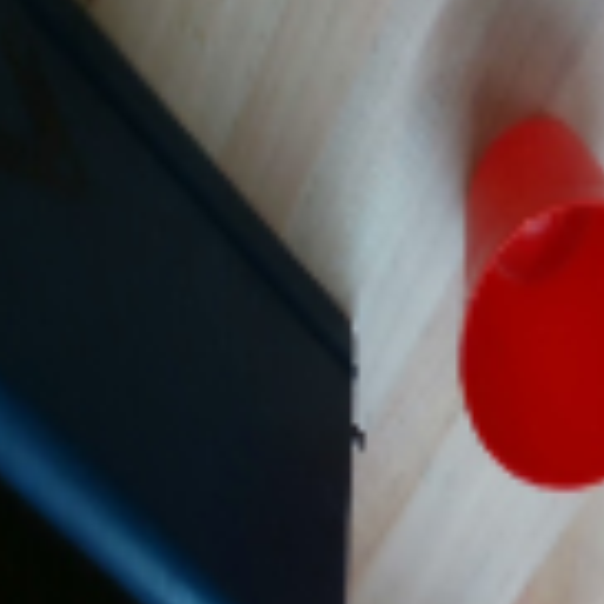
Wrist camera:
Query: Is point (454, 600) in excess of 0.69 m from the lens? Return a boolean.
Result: False
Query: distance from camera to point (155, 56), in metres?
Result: The depth is 0.321 m.
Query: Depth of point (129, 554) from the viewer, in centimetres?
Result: It's roughly 18.9 cm from the lens.
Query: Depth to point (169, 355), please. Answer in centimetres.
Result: Estimated at 23.3 cm.
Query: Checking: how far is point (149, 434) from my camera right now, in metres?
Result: The depth is 0.206 m.
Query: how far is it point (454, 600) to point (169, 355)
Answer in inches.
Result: Roughly 8.9 in.
